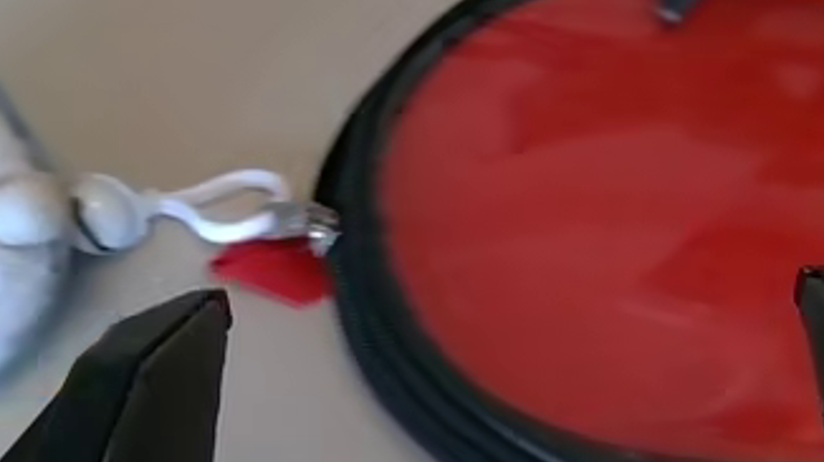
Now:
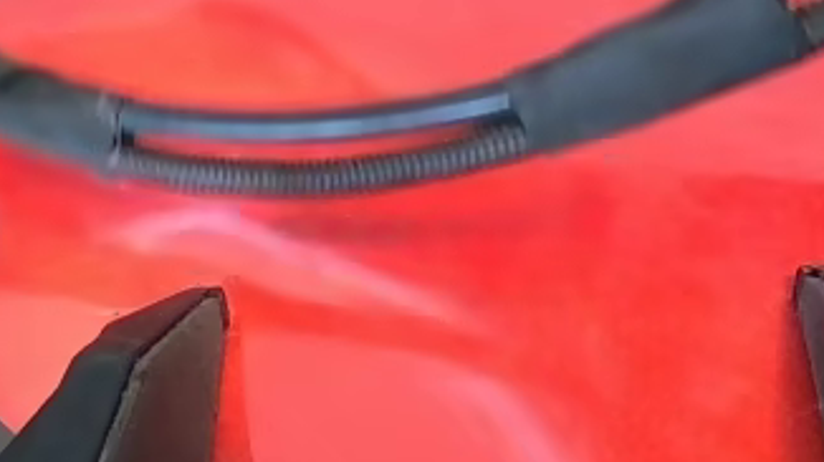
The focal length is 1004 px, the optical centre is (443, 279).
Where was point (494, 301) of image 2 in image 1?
out of view
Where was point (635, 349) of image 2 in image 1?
out of view
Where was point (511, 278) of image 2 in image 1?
out of view
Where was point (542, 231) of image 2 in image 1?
out of view
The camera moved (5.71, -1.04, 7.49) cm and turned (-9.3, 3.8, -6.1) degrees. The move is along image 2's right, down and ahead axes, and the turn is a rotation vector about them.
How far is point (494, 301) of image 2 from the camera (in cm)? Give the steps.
In image 1: out of view, so can't triangulate
Estimated depth ≈ 12.7 cm
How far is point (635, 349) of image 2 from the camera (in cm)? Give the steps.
In image 1: out of view, so can't triangulate
Estimated depth ≈ 12.4 cm
